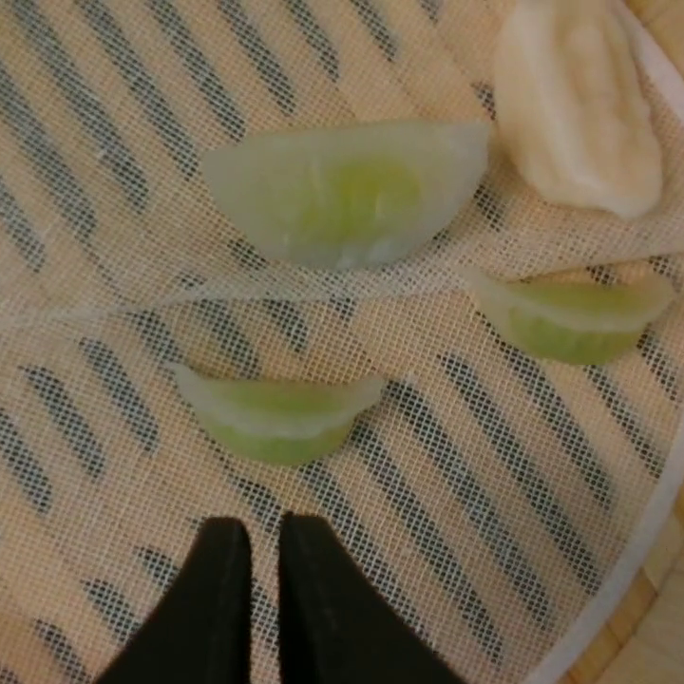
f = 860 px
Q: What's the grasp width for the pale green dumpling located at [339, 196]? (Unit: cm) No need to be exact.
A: Best guess: 3 centimeters.
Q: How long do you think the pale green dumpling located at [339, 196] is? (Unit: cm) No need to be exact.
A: I'd put the pale green dumpling located at [339, 196] at 6 centimeters.
